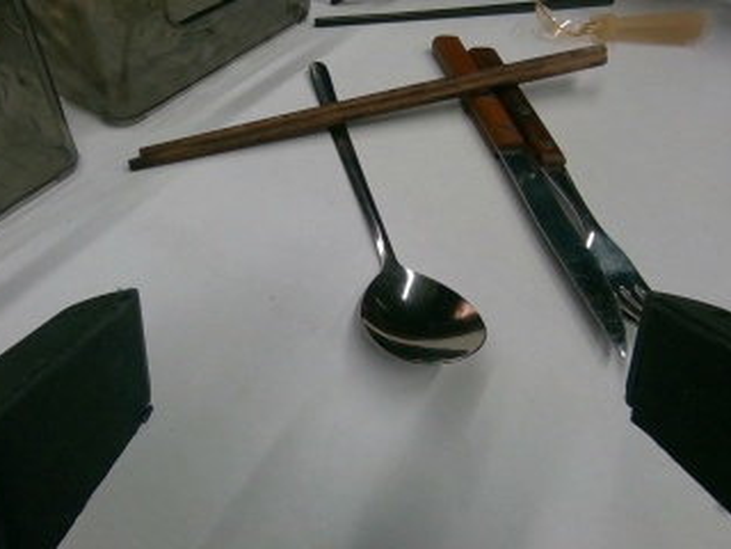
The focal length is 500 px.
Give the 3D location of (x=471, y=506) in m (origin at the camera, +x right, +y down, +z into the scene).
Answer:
(0.029, 0.064, 0.137)

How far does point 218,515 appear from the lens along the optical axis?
0.410 feet

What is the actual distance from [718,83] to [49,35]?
36.9 cm

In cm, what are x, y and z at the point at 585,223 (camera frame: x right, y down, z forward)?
(9.0, -2.1, 20.7)

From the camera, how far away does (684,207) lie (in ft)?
0.769

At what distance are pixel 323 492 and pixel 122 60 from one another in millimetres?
178

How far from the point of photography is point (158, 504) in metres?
0.124

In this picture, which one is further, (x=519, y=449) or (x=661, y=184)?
(x=661, y=184)

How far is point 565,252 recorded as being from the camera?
195 millimetres

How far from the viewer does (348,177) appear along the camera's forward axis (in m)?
0.211

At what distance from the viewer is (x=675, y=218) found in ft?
0.748

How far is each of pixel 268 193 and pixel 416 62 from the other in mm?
137

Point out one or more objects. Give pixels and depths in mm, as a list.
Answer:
- metal spoon [405,280]: 170 mm

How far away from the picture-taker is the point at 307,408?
5.78 inches

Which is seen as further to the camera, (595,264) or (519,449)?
(595,264)

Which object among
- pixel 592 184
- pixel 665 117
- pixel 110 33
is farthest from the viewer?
pixel 665 117

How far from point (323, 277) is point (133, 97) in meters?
0.116

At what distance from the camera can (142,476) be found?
12.7 centimetres
